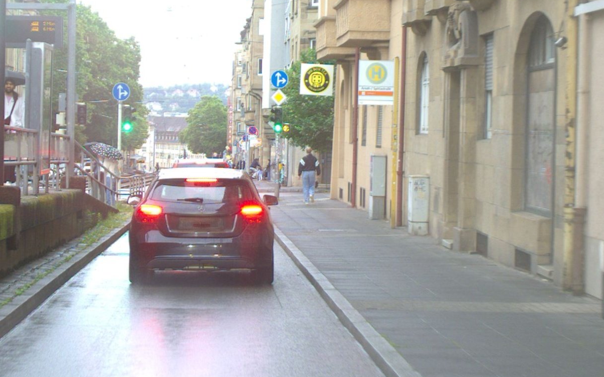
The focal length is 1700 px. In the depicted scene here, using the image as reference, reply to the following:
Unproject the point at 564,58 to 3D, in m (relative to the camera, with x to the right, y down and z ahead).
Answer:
(3.37, -1.65, 22.03)

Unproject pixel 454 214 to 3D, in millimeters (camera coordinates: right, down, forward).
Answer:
(2718, 459, 30577)

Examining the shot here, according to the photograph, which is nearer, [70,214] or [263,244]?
[263,244]

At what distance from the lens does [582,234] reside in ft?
62.3

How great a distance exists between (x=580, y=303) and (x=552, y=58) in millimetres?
5515

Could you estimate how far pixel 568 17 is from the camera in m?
20.5

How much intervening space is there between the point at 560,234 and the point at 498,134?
17.1 ft

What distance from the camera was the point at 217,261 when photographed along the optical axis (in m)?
19.9

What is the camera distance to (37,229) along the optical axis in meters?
19.8

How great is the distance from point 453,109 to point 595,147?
12.5 meters

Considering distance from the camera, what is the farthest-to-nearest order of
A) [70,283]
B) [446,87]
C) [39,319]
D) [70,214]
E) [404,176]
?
1. [404,176]
2. [446,87]
3. [70,214]
4. [70,283]
5. [39,319]

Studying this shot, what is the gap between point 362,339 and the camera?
1489 cm

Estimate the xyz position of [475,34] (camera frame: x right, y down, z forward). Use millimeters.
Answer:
(2753, -2427, 27171)

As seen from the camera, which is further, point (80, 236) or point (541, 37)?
point (80, 236)

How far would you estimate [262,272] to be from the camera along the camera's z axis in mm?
20422

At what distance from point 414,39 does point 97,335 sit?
2337 centimetres

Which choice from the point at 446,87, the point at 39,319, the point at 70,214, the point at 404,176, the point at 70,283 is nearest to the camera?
the point at 39,319

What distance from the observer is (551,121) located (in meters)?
22.6

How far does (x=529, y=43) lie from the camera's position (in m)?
23.1

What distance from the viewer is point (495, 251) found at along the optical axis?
2592 centimetres

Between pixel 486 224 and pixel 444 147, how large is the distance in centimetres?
582

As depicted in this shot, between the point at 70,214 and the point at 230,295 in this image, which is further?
the point at 70,214

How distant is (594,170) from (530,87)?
4726mm
